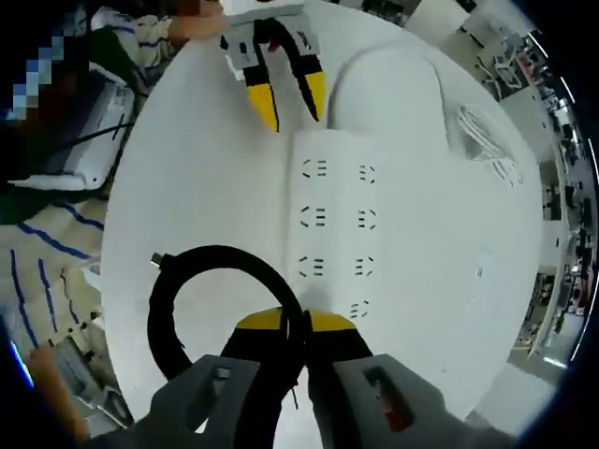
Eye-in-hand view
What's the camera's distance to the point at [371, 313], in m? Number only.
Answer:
0.201
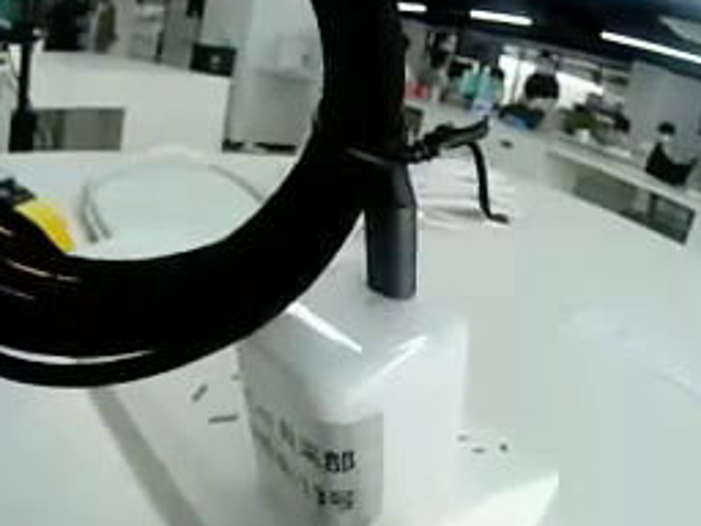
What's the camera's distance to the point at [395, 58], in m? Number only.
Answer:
0.075
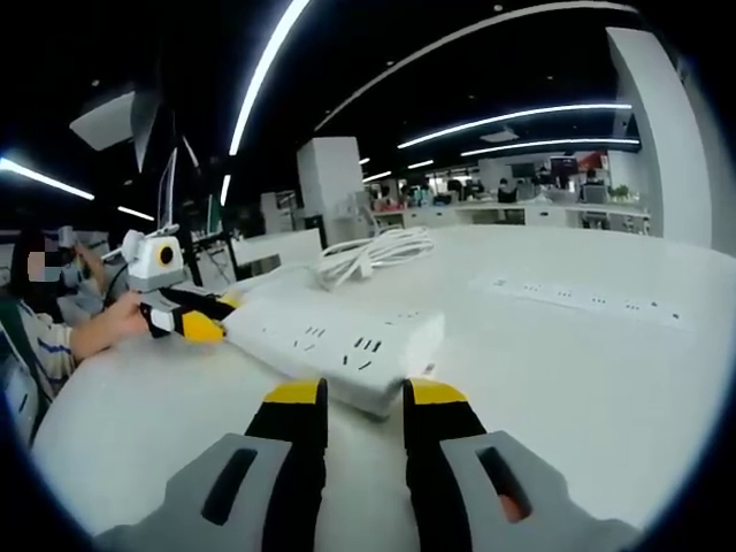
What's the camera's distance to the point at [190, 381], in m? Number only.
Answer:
0.158
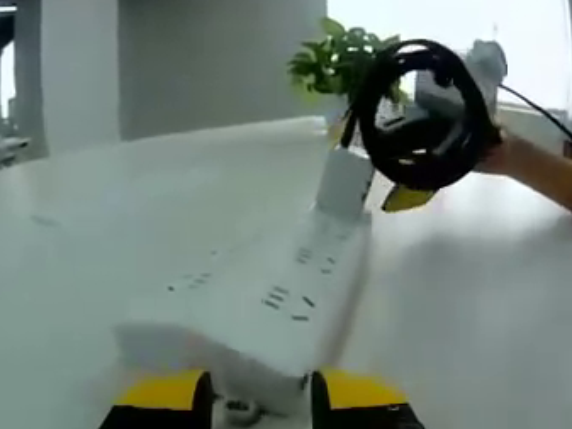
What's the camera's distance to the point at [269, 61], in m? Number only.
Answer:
2.478
